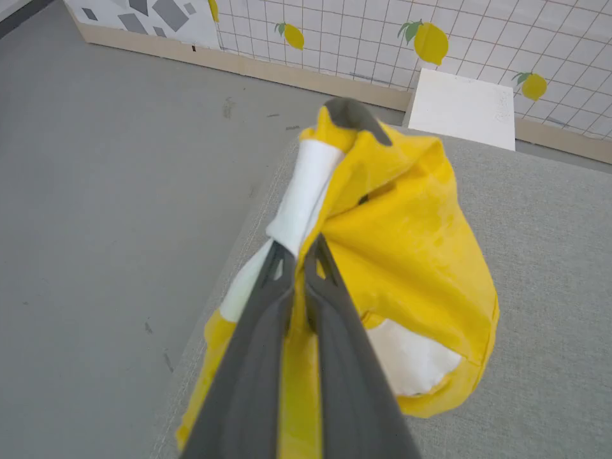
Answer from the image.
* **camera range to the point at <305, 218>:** 0.098 metres
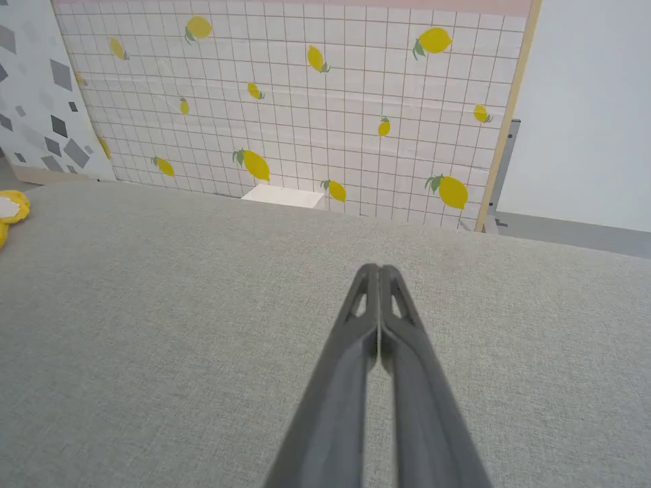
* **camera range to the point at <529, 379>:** 0.227 metres
